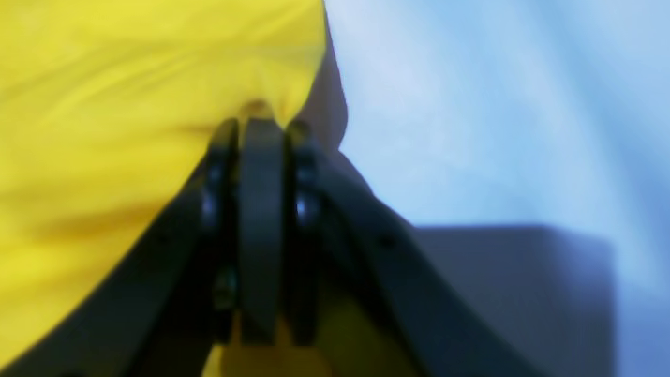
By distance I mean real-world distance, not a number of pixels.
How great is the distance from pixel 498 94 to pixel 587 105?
0.023 metres

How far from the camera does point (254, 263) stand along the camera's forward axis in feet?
0.294

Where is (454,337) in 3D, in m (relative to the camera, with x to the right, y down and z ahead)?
(0.015, 0.019, 0.067)

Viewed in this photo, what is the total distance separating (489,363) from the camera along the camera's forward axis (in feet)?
0.209

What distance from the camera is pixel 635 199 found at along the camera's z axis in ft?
0.491

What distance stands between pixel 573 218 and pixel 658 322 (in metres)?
0.035

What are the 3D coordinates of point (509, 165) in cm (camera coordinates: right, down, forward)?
(4.9, -0.6, 15.3)

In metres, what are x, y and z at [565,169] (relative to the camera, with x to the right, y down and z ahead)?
(0.063, -0.005, 0.151)

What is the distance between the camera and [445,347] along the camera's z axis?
0.065 meters

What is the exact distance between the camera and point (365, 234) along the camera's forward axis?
85mm

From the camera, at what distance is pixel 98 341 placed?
6.1 centimetres

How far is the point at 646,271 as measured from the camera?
14.9 centimetres

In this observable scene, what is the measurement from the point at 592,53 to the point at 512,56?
0.021m

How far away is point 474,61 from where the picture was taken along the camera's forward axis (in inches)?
6.11

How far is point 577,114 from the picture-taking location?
0.498 feet

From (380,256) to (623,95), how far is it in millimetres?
106

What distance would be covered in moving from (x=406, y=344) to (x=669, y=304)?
116 mm
